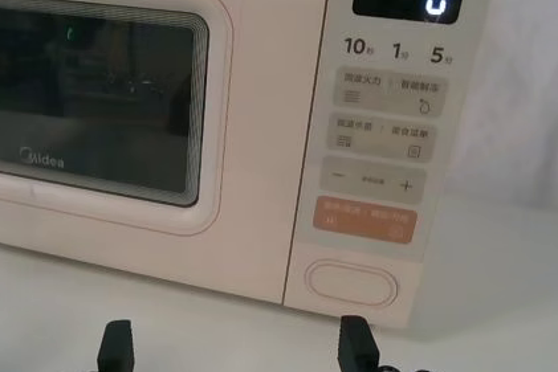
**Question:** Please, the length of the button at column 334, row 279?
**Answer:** 5.7 cm

